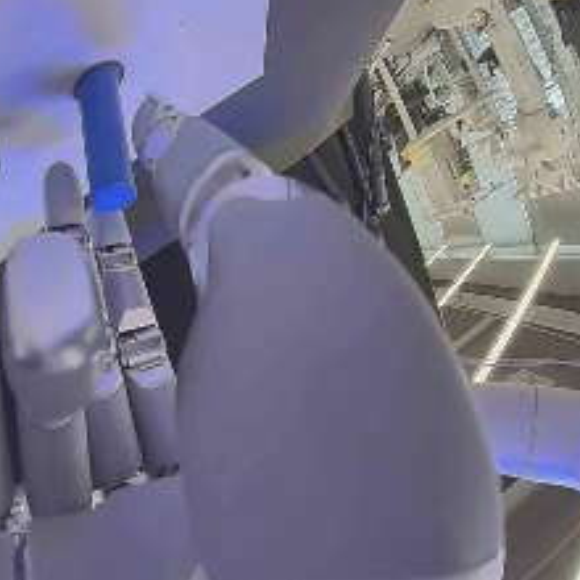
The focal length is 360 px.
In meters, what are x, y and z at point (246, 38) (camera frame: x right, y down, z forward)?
(-0.019, -0.106, 0.167)

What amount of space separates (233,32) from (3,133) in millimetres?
113

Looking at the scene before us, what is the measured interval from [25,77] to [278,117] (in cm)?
26.4

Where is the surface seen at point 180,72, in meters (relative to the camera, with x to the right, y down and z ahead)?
(-0.051, -0.086, 0.154)

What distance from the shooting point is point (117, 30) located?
10.1 centimetres

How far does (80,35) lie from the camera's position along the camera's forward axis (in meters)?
0.090

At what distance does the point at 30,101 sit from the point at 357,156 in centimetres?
64.1

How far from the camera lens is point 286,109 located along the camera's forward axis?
320 mm

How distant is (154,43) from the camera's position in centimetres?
12.2

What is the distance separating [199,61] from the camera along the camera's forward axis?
0.158 meters

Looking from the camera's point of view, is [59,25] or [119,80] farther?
[119,80]

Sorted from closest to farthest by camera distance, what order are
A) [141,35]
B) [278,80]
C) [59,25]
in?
[59,25], [141,35], [278,80]

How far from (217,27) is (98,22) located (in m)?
0.064

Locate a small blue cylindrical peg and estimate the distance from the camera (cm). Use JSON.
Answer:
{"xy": [101, 135], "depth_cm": 10.5}

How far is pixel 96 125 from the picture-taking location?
104mm

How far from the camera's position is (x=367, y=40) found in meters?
0.282

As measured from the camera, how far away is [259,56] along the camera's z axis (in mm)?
196
